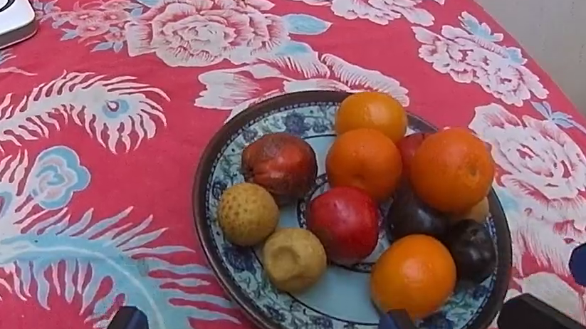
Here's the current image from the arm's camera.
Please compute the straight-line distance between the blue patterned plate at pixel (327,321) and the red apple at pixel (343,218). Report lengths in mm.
40
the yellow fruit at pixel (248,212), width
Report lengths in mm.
23
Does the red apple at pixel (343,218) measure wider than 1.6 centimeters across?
yep
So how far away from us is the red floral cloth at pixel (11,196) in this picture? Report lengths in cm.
18.2
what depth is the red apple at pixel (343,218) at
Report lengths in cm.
16.2
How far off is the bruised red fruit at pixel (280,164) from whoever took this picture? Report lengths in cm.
17.4
